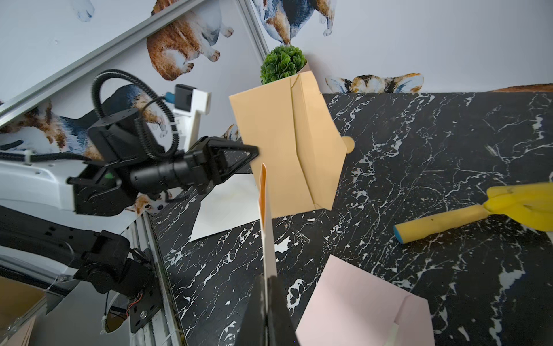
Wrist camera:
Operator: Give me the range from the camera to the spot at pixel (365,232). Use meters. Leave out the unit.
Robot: 0.316
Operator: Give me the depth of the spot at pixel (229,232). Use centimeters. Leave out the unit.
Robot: 45.5
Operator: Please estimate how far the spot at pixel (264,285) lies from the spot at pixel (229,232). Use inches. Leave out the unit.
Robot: 15.3
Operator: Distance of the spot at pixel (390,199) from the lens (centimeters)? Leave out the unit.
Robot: 33.2
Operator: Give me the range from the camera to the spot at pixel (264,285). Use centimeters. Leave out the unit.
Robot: 8.5
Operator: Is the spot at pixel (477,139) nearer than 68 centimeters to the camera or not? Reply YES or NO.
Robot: YES
